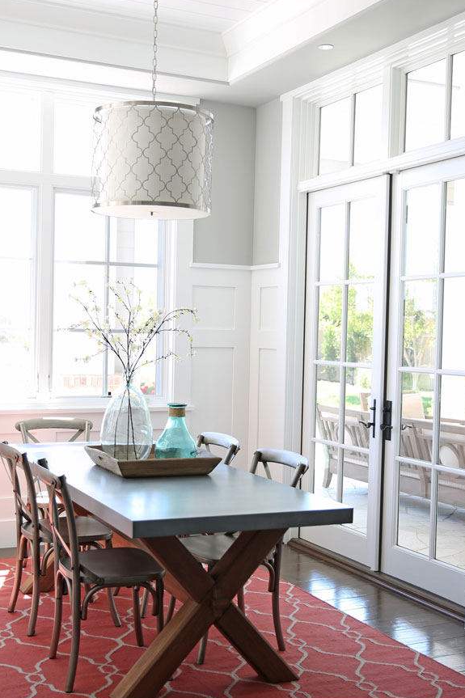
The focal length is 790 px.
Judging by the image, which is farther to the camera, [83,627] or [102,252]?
[102,252]

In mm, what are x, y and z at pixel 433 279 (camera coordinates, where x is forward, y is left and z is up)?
(4448, -1138, 393)

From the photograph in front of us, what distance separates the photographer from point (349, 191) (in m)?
5.16

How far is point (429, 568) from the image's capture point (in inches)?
175

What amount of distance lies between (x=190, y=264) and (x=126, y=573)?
10.3 feet

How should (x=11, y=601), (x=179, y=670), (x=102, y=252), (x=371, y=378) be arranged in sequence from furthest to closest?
1. (x=102, y=252)
2. (x=371, y=378)
3. (x=11, y=601)
4. (x=179, y=670)

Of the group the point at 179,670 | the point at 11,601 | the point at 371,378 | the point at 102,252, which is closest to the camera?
the point at 179,670

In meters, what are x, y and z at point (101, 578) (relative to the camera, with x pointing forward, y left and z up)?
(3.15, 0.52, -0.91)

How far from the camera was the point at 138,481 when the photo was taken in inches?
136

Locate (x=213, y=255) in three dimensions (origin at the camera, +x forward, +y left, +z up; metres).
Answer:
(6.05, 0.14, 0.72)

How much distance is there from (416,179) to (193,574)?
267 centimetres

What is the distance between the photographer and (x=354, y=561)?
16.6ft

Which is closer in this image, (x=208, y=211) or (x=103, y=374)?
(x=208, y=211)

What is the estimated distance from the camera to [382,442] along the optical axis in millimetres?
4804

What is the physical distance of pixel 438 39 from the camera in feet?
14.2

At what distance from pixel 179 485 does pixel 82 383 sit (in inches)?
98.6

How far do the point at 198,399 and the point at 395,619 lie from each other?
2.41 metres

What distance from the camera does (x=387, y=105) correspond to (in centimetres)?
472

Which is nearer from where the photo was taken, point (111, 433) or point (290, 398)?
point (111, 433)

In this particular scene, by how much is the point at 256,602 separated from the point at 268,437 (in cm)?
167

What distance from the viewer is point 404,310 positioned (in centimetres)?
469

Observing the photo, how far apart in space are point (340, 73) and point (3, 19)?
2175mm

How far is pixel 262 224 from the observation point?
6053 millimetres
